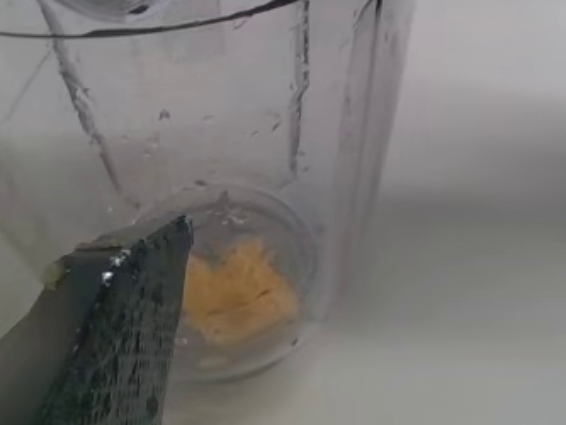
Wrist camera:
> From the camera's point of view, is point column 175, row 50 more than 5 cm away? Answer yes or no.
Yes.
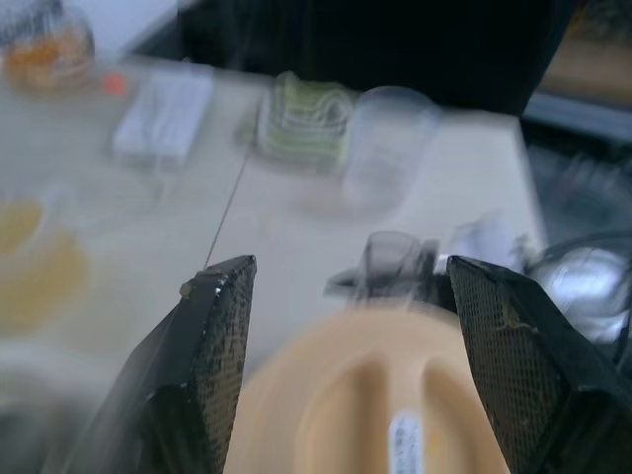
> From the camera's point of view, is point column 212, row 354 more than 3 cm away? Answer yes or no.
Yes.
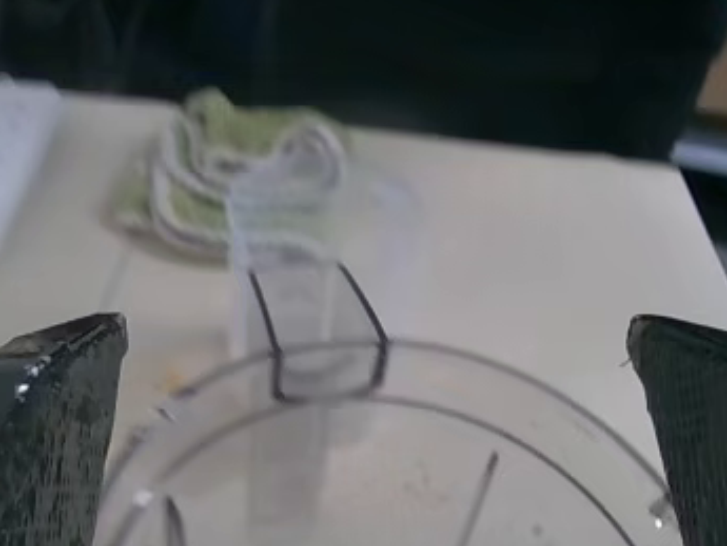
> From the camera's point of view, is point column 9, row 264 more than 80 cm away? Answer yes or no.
No.
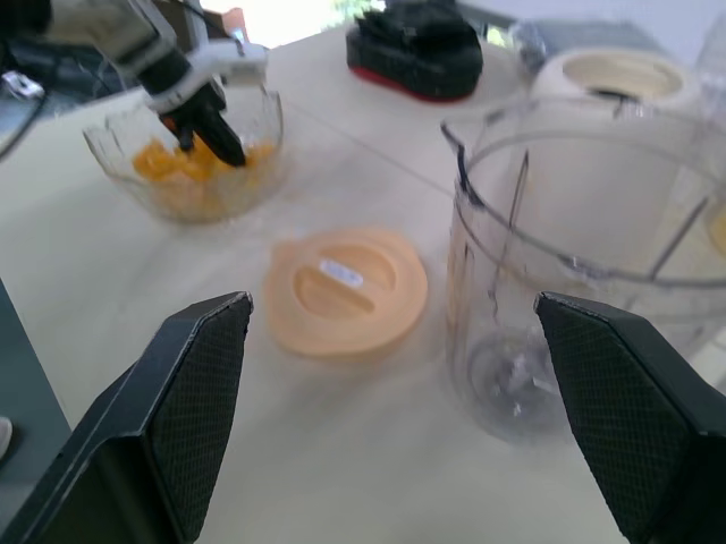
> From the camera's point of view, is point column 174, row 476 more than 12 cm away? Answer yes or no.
No.
